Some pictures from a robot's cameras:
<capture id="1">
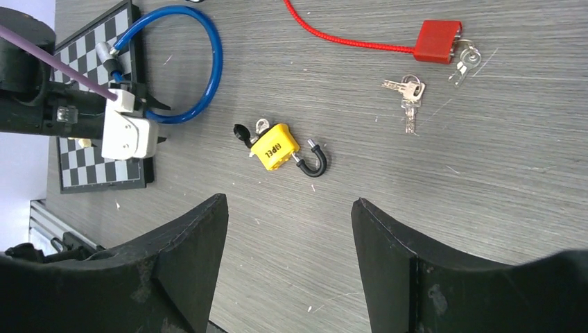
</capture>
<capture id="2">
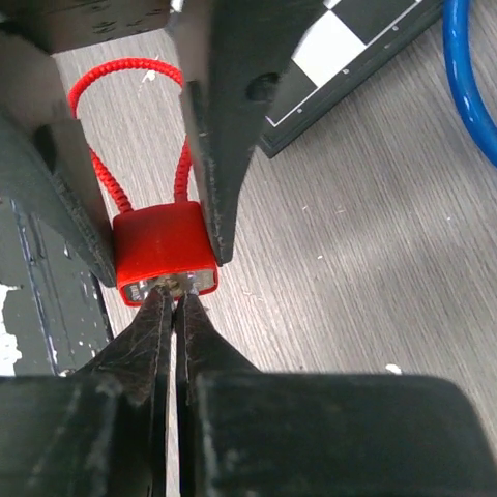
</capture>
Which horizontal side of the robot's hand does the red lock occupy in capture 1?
Right.
